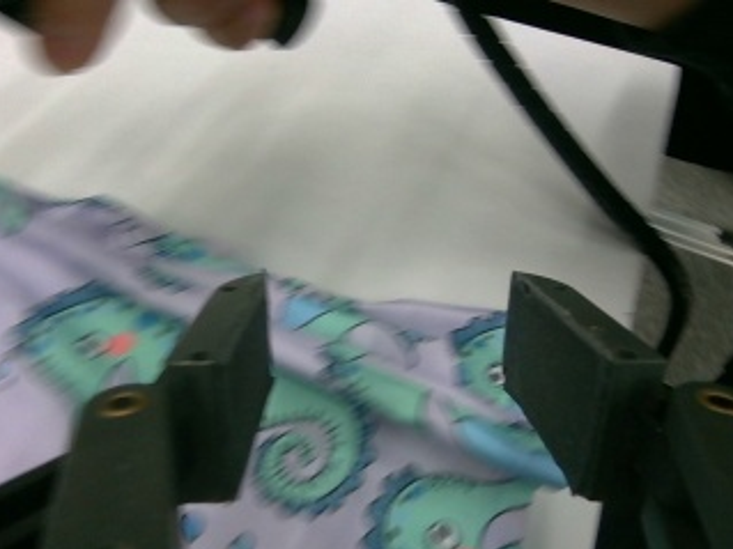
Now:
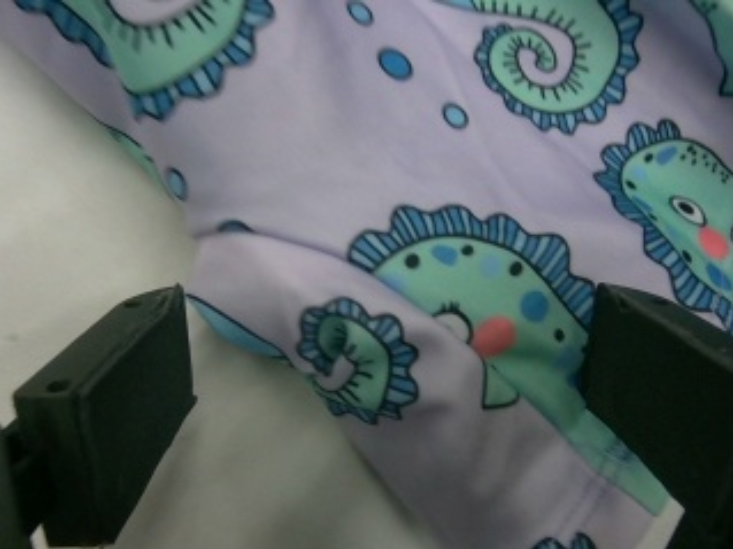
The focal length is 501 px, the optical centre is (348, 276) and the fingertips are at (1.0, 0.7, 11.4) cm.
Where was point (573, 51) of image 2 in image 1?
[325, 437]
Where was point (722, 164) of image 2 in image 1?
[465, 476]
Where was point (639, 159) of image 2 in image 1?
[398, 503]
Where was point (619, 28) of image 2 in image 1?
[357, 405]
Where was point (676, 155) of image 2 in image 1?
[426, 486]
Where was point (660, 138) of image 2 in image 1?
[411, 479]
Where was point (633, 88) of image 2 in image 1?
[379, 447]
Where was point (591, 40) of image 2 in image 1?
[339, 421]
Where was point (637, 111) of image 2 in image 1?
[387, 464]
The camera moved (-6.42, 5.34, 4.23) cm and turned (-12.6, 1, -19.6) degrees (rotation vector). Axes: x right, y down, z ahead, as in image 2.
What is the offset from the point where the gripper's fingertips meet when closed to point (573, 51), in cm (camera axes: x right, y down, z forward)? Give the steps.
Same point in image 1: (325, 437)
Lens distortion: small
Without the rotation = (325, 437) rotated by (12.6, -1, 19.6) degrees = (285, 306)
Disparity in x = 285 - 573 = -288 px
Pixels from centre = 285 - 348 = -63 px
Depth = (focal length * move right - pixels from centre * move ahead) / disparity = (501 * (-6.42) - (-63) * 4.23) / (-288) = (-3216.42 - (-266.49)) / (-288) = -2949.93 / (-288) = 10.2 cm
Right of the camera = (x - centre x) * depth / focal length = (573 - 348) * 10.2 / 501 = 4.6 cm
Down from the camera = (y - centre y) * depth / focal length = (51 - 276) * 10.2 / 501 = -4.6 cm
Offset = (right, down, depth) - fingertips = (4.6, -4.6, 10.2) - (1.0, 0.7, 11.4) = (3.6, -5.3, -1.2) cm
If I closed now, would that point be between the fingertips? no
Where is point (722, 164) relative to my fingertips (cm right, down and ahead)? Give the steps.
Same point in image 1: (465, 476)
Lens distortion: small
Without the rotation = (465, 476) rotated by (12.6, -1, 19.6) degrees = (398, 382)
Disparity in x = 398 - 722 = -324 px
Pixels from centre = 398 - 348 = 50 px
Depth = (focal length * move right - pixels from centre * move ahead) / disparity = (501 * (-6.42) - 50 * 4.23) / (-324) = (-3216.42 - 211.5) / (-324) = -3427.92 / (-324) = 10.6 cm
Right of the camera = (x - centre x) * depth / focal length = (722 - 348) * 10.6 / 501 = 7.9 cm
Down from the camera = (y - centre y) * depth / focal length = (164 - 276) * 10.6 / 501 = -2.4 cm
Offset = (right, down, depth) - fingertips = (7.9, -2.4, 10.6) - (1.0, 0.7, 11.4) = (6.9, -3.1, -0.8) cm
If I closed now, would that point be between the fingertips? no
